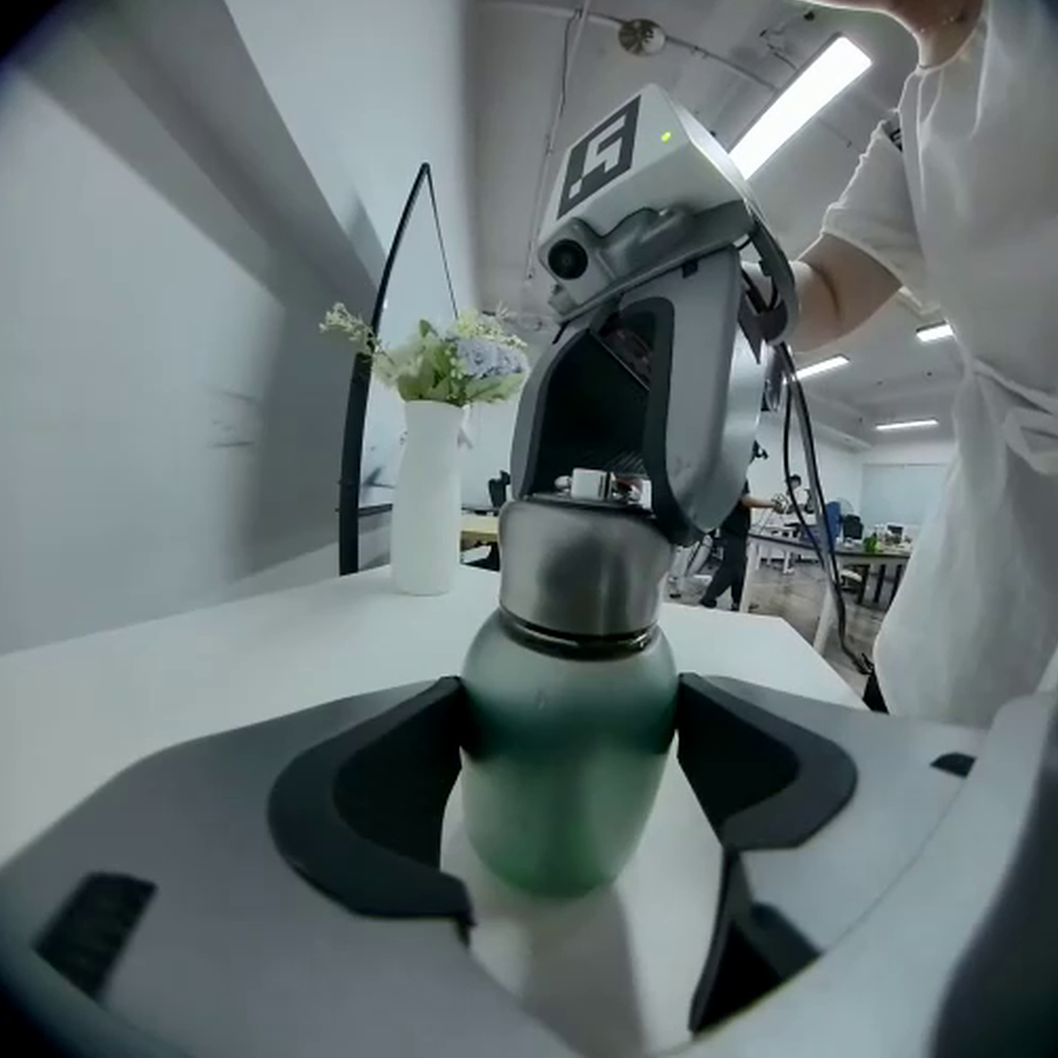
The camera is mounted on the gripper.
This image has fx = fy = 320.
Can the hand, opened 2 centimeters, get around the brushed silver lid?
no

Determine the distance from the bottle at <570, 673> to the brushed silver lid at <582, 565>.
Best guess: 3.1 centimeters.

